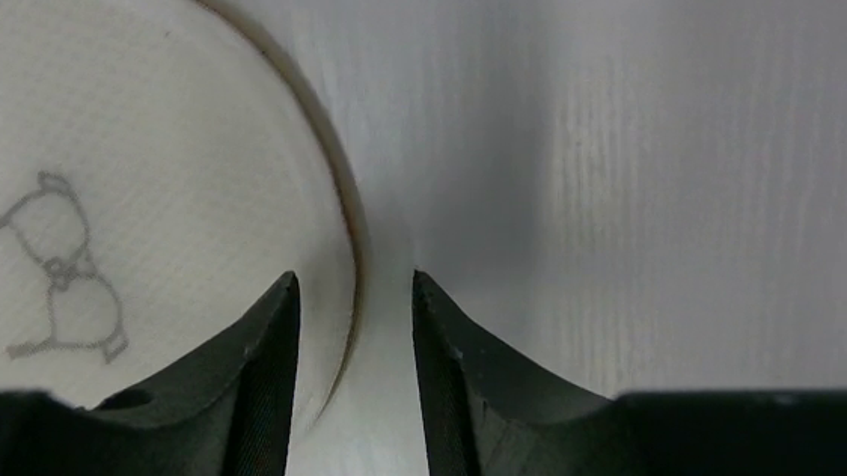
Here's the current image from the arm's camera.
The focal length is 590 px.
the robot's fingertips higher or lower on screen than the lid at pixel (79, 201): lower
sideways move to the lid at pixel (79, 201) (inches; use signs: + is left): +3.0
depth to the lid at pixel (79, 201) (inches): 6.4
